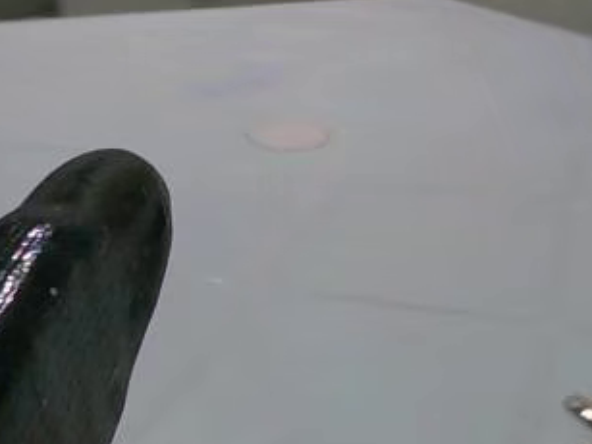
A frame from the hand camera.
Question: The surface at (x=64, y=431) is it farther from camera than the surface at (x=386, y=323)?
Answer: nope

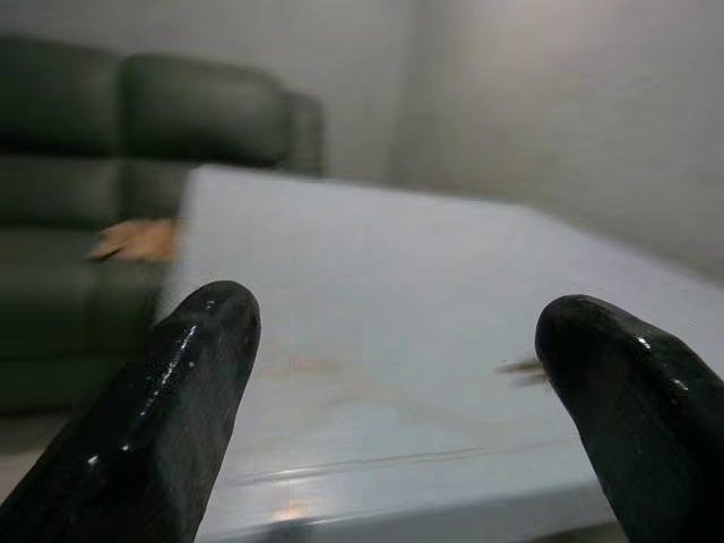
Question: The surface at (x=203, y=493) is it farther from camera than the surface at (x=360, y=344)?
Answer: nope

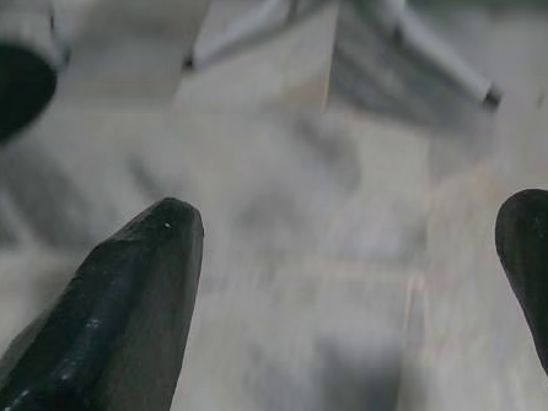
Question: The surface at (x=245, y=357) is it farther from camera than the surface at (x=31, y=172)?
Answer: nope

